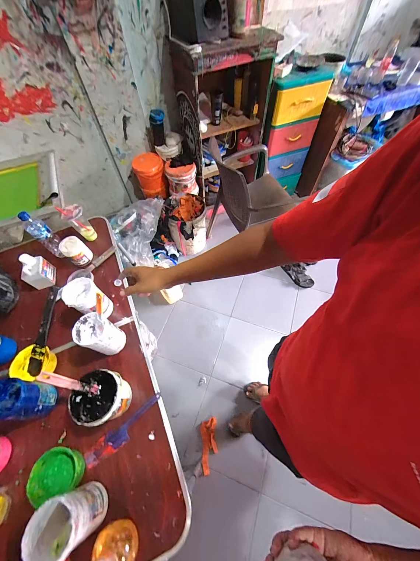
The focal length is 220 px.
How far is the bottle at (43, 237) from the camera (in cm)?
88.2
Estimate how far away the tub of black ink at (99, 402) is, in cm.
61.1
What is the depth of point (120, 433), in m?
0.620
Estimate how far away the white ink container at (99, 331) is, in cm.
69.3
